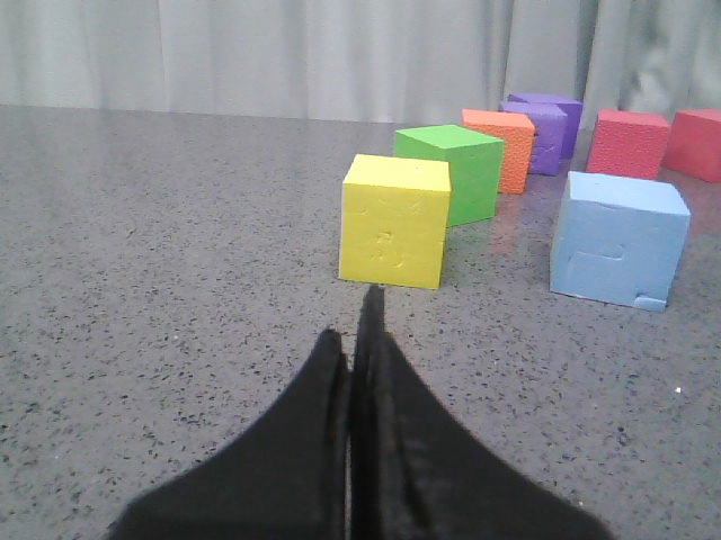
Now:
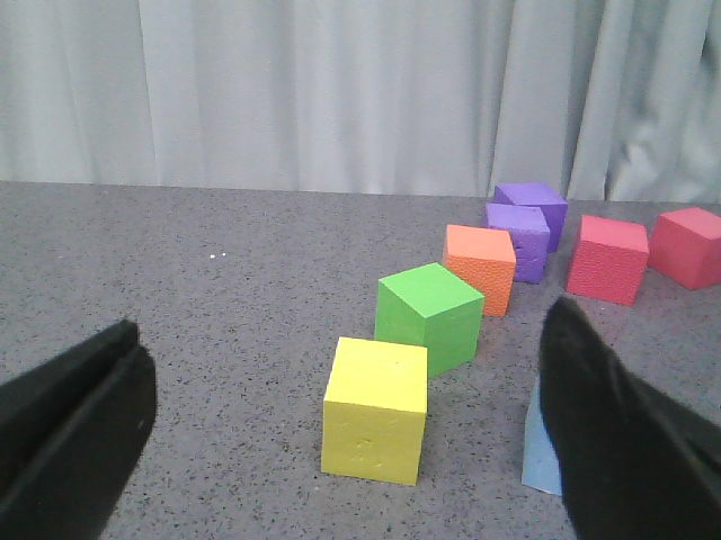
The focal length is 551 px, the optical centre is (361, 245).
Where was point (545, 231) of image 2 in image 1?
[562, 114]
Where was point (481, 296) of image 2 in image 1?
[501, 142]
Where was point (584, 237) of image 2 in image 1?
[602, 119]
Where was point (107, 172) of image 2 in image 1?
[116, 97]
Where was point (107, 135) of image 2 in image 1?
[117, 57]
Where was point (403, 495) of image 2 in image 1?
[426, 295]
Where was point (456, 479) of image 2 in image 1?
[481, 287]
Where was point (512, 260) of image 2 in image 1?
[530, 129]
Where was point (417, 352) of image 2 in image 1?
[437, 163]
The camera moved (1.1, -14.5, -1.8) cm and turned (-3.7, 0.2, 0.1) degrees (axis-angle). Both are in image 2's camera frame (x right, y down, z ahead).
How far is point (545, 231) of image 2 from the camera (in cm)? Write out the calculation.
Same point in image 1: (562, 114)
Lens distortion: small
Corrected for the turn = (562, 114) rotated by (3.7, -0.2, -0.1) degrees = (563, 76)
Disparity in y = 76 − 231 = -155 px
Pixels from centre = 76 − 245 = -169 px
Depth = (focal length × move down − pixels from centre × move ahead) / disparity = (551 × (-14.5) − (-169) × (-1.8)) / (-155) = (-7989.5 − 304.2) / (-155) = -8293.7 / (-155) = 53.5 cm
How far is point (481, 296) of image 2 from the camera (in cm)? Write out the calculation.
Same point in image 1: (501, 142)
Lens distortion: small
Corrected for the turn = (501, 142) rotated by (3.7, -0.2, -0.1) degrees = (501, 105)
Disparity in y = 105 − 296 = -191 px
Pixels from centre = 105 − 245 = -140 px
Depth = (focal length × move down − pixels from centre × move ahead) / disparity = (551 × (-14.5) − (-140) × (-1.8)) / (-191) = (-7989.5 − 252) / (-191) = -8241.5 / (-191) = 43.1 cm
